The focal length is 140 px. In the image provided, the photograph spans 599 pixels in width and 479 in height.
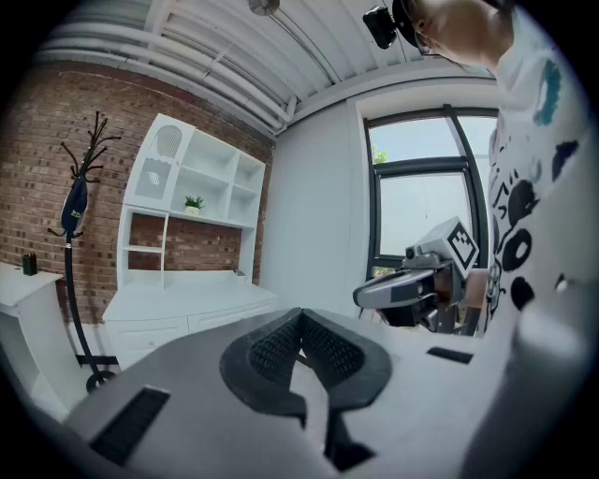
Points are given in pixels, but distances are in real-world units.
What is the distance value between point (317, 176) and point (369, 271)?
98.5 cm

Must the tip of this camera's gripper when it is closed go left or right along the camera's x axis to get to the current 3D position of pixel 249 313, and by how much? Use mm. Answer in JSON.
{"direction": "left", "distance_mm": 323}

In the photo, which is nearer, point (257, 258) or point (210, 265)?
point (210, 265)

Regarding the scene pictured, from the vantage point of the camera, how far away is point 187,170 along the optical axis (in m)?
0.802

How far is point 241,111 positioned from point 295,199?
1.201 metres

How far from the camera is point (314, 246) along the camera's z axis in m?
1.228

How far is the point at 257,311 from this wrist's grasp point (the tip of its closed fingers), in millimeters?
922

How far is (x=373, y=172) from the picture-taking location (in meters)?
1.185

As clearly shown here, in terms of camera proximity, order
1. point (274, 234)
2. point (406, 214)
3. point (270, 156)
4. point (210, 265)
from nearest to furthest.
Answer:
point (406, 214) < point (210, 265) < point (274, 234) < point (270, 156)

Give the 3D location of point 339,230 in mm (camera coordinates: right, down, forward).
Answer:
(325, -65, 1107)

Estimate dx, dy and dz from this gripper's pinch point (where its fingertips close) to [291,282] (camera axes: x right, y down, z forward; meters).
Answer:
(-0.078, 0.374, 1.243)

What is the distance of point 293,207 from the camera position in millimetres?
1429

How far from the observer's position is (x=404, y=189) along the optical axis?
1.053 m

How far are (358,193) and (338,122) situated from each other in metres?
0.875

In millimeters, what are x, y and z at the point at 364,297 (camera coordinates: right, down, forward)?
(79, 71, 154)

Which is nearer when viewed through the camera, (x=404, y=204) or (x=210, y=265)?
(x=404, y=204)

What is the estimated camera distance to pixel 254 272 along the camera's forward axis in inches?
63.20

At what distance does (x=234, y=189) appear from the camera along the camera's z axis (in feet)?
3.743

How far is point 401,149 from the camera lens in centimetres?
106.5

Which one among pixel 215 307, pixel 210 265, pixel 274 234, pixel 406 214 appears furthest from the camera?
pixel 274 234

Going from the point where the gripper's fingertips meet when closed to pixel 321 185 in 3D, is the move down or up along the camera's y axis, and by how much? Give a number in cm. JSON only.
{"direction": "up", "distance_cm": 54.3}

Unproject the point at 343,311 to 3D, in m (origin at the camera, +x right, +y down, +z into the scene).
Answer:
(0.354, 0.568, 1.009)

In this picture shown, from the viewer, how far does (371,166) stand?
46.85 inches

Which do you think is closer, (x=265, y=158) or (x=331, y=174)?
(x=331, y=174)

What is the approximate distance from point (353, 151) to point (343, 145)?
5.04 inches

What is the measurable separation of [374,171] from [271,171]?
48.78 inches

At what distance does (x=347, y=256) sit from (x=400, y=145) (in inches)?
48.90
